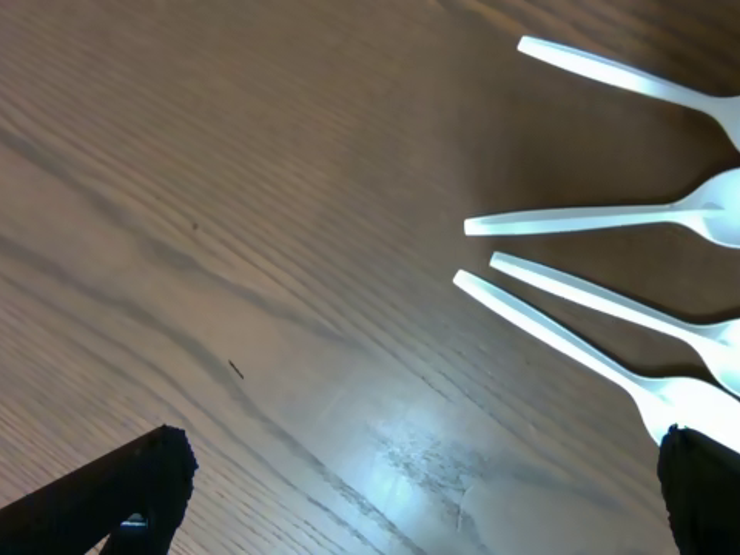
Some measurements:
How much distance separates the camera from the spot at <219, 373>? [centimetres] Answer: 29.5 centimetres.
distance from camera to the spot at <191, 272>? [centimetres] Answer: 30.3 centimetres.
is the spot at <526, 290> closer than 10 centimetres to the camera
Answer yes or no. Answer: No.
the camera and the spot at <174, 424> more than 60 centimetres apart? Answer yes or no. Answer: No.
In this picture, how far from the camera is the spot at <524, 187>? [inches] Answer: 9.8 inches.
